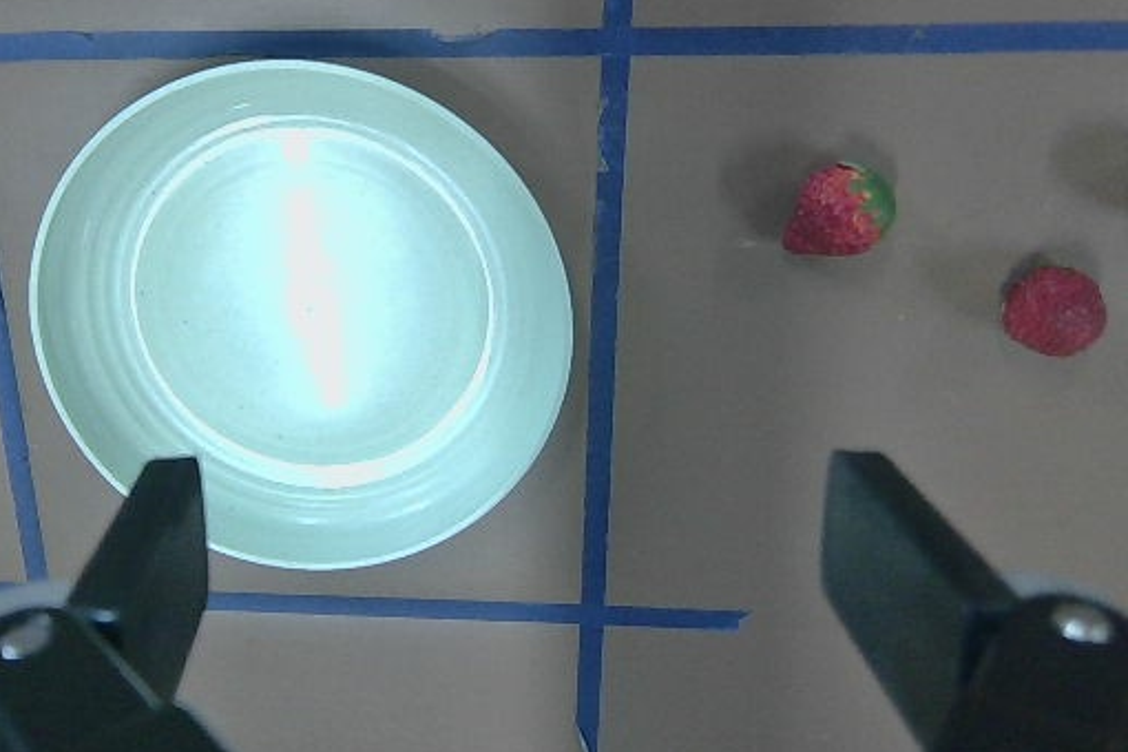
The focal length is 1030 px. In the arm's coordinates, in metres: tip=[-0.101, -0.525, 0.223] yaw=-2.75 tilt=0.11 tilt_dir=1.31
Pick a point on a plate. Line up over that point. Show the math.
Plate: pixel (301, 310)
Going straight down, the gripper lands at: (522, 178)
Error right in the image ≈ -0.082 m
Error up in the image ≈ -0.056 m
Image right, in the arm's axes = (cos(yaw), sin(yaw)) = (cos(-2.75), sin(-2.75)) = (-0.924, -0.382)
Image up, in the arm's axes = (-sin(yaw), cos(yaw)) = (0.382, -0.924)
Move = error right × image right + error up × image up = -0.082 × (-0.924, -0.382) + (-0.056) × (0.382, -0.924) = (0.054, 0.083) m
New position = tip + move = (-0.101, -0.525) + (0.054, 0.083) = (-0.047, -0.442) m
Distance to move = √(0.054² + 0.083²) = 0.099 m
Lined up already (within 0.02 m)? 0.099 ≥ 0.02, so no
